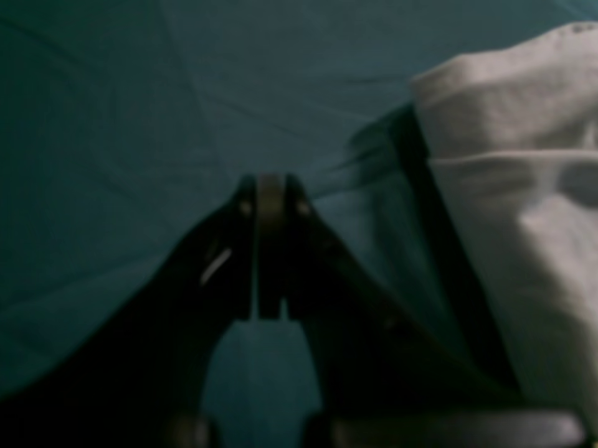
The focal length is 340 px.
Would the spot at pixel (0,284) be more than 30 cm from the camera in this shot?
no
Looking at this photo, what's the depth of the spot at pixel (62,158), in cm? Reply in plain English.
The camera sees the spot at pixel (62,158) at a depth of 16.6 cm.
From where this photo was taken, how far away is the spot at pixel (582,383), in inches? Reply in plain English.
The camera sees the spot at pixel (582,383) at a depth of 6.6 in.
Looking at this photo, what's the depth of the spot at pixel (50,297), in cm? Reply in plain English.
The spot at pixel (50,297) is at a depth of 15.6 cm.
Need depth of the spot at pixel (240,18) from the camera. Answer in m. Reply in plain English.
The distance from the camera to the spot at pixel (240,18) is 0.198 m.
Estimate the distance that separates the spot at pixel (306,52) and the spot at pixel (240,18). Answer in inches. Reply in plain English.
A straight line from the spot at pixel (306,52) to the spot at pixel (240,18) would be 1.7 in long.
